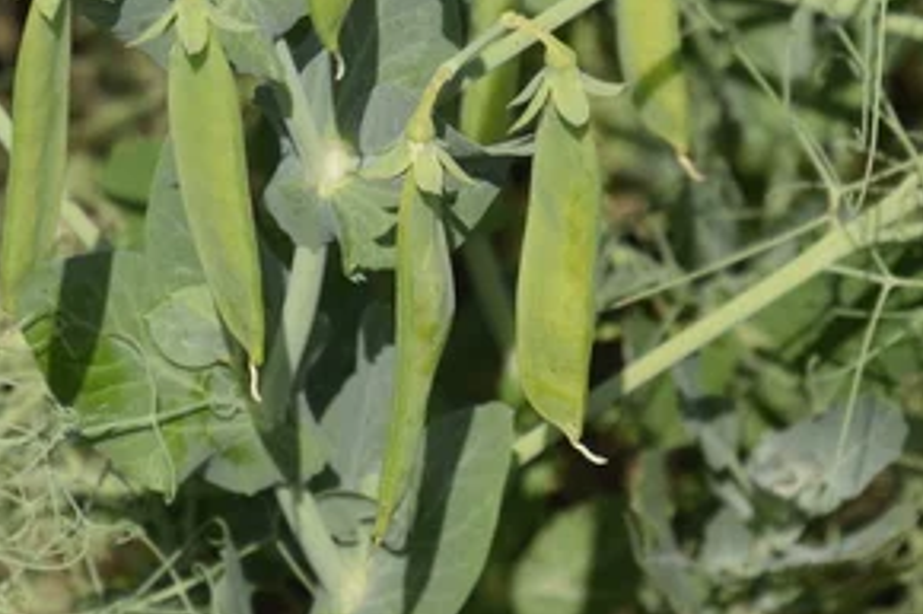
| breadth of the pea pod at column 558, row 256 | 0.013 metres |
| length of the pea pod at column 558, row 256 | 0.061 metres |
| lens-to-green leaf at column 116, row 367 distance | 0.738 metres |
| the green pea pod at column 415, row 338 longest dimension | 0.060 metres |
